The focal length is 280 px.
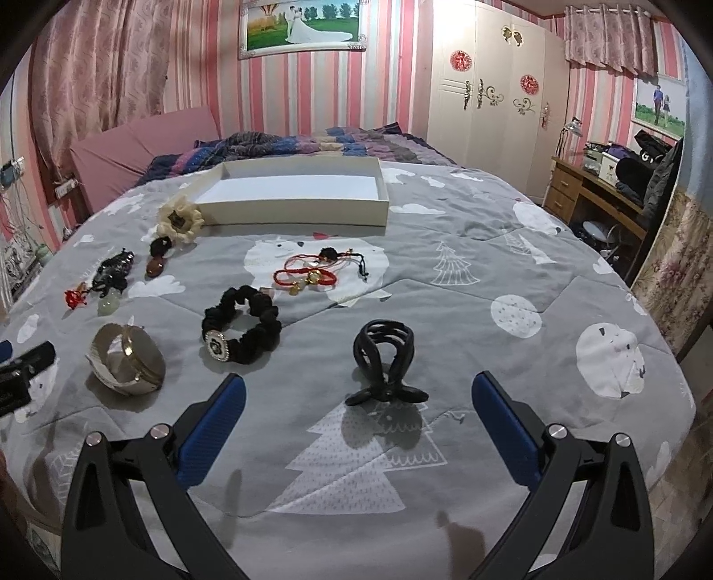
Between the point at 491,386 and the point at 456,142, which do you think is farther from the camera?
the point at 456,142

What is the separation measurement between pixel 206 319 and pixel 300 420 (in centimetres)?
10.7

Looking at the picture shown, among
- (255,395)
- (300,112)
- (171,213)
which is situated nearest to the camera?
(255,395)

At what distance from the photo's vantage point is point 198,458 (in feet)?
0.208

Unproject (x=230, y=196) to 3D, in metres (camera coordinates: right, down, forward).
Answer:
(-0.216, -0.167, 0.415)

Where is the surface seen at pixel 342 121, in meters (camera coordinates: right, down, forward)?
(-0.155, -1.860, 2.546)

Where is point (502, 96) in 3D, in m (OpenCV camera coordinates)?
(1.384, -1.868, 1.821)

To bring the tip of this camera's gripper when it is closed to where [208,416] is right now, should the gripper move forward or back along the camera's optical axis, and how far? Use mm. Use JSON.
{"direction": "back", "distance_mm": 54}

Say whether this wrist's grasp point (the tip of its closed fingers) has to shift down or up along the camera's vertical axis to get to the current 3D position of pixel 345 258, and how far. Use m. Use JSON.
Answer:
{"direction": "up", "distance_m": 0.072}

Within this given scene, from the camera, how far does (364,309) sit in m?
0.222

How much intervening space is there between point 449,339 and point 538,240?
27.3cm

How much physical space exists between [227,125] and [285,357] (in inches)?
129.77

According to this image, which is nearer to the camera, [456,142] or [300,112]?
[456,142]

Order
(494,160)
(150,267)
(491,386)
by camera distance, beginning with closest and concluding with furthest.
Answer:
(491,386) → (150,267) → (494,160)

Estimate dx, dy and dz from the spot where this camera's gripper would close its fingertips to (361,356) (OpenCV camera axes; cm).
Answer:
(0.2, 0.0, 2.9)

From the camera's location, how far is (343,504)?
10.7cm

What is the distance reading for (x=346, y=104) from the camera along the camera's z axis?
7.950ft

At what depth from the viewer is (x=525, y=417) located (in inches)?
2.79

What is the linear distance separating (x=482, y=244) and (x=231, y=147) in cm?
195.3

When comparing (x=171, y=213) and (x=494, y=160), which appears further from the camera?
(x=494, y=160)

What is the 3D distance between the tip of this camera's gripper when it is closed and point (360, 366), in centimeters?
3.1

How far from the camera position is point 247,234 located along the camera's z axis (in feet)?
1.015

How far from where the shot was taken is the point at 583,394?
0.151m

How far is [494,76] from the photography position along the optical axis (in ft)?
5.591

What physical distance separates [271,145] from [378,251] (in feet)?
5.680

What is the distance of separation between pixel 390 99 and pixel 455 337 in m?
3.057

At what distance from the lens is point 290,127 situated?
8.374 feet
